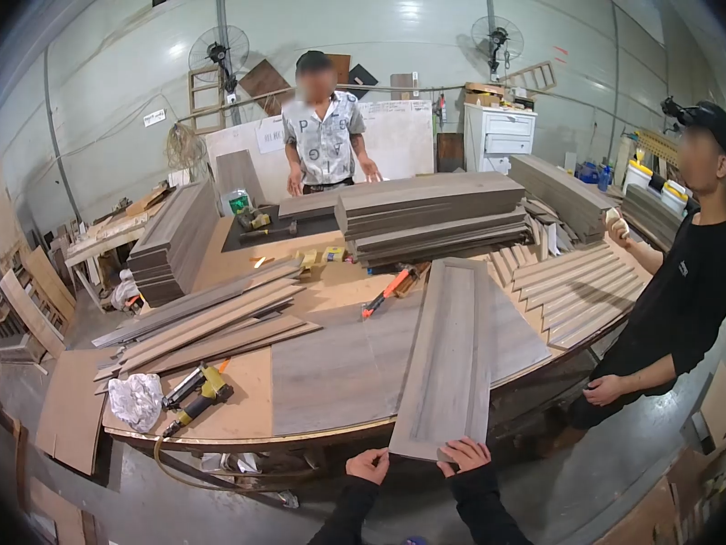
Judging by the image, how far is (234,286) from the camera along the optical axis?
32.83 inches

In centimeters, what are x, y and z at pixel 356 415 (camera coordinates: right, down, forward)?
(-1.6, 31.4, 55.6)

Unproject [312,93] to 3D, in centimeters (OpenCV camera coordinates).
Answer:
(-25.2, -88.0, 115.9)

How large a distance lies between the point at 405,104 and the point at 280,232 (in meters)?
2.040

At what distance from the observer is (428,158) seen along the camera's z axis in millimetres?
2733

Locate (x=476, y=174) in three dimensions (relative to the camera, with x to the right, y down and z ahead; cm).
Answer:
(43.1, -37.2, 96.0)

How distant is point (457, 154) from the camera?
8.983 ft

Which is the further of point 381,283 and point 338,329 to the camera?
point 381,283

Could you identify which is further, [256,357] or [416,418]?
[256,357]

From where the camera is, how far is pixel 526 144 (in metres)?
2.318

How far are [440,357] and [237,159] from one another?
2569 millimetres

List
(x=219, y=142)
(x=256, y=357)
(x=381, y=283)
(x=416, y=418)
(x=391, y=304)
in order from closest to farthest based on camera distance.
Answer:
(x=416, y=418) < (x=256, y=357) < (x=391, y=304) < (x=381, y=283) < (x=219, y=142)

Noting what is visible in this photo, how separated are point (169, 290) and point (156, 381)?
514 millimetres

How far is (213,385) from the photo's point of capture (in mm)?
579

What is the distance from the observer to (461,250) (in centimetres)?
94.6

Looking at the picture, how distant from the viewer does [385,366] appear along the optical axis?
2.157 ft

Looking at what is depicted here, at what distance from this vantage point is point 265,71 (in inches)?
75.83

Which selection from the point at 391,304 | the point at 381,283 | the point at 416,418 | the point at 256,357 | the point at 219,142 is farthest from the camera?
the point at 219,142

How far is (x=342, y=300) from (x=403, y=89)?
2.389 meters

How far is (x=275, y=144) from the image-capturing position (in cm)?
234.7

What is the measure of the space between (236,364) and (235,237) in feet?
2.283

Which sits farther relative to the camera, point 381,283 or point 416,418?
point 381,283

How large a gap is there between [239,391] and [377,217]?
2.018 feet
